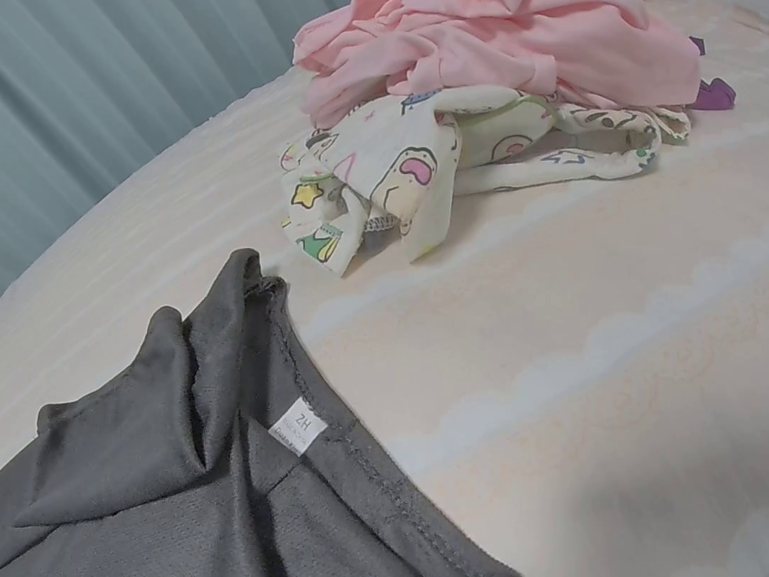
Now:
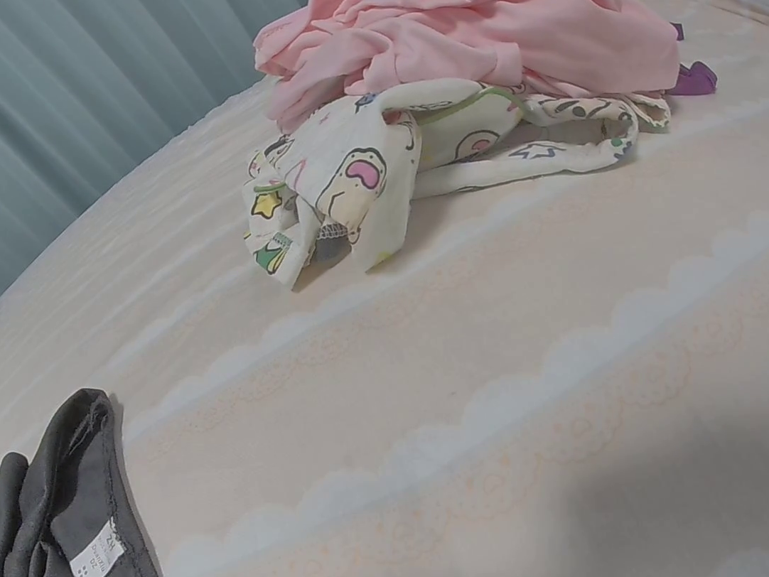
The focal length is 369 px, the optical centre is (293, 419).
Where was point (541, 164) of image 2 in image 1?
[571, 169]
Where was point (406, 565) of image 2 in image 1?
[462, 517]
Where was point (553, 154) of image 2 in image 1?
[582, 161]
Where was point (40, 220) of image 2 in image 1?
[58, 208]
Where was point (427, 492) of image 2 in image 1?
[479, 453]
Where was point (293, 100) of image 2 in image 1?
[332, 96]
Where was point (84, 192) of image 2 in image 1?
[102, 181]
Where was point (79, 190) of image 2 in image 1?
[97, 179]
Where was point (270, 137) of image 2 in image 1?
[302, 130]
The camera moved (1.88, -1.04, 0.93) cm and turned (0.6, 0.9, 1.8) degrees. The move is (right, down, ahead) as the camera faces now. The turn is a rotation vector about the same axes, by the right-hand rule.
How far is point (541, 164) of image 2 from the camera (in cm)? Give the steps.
In image 1: (571, 169)
Lens distortion: too large to triangulate
Estimated depth ≈ 12.8 cm
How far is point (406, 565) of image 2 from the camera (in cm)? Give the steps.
In image 1: (462, 517)
Lens distortion: too large to triangulate
Estimated depth ≈ 9.1 cm
